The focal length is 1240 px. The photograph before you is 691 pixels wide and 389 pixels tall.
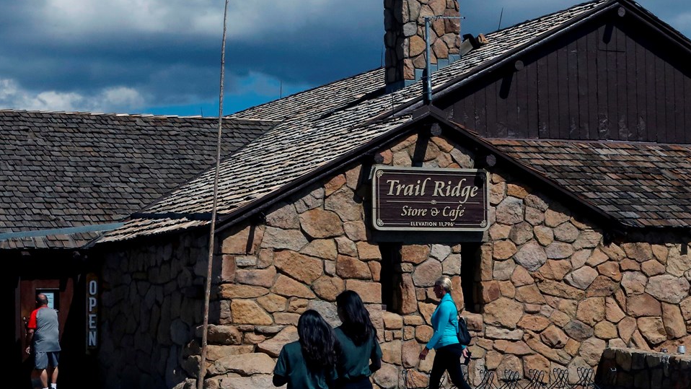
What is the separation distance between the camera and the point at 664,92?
23283mm

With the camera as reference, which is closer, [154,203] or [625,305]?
[625,305]

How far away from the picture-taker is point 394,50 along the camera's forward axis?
23.0m

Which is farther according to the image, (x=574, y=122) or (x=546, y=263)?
(x=574, y=122)

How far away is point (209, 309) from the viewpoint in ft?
53.9

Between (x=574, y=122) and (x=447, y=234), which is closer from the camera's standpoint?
(x=447, y=234)

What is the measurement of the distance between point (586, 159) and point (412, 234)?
513 centimetres

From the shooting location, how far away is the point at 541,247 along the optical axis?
18045 mm

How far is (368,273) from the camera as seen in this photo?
1702cm

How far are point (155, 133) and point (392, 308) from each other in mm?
8947

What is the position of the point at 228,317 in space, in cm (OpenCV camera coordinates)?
(-151, 159, 1615)

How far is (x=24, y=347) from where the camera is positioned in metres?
21.6

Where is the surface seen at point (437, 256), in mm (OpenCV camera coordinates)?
(1297, 875, 17412)

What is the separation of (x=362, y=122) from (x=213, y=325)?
16.6 feet

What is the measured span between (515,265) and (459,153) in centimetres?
182

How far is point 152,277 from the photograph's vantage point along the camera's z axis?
18.9m

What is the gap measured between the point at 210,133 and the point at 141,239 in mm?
6778

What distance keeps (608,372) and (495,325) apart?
1.96 m

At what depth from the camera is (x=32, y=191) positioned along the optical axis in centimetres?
2168

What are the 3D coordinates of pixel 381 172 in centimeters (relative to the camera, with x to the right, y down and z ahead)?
(50, -31, 1702)

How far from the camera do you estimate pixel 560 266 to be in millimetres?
18163
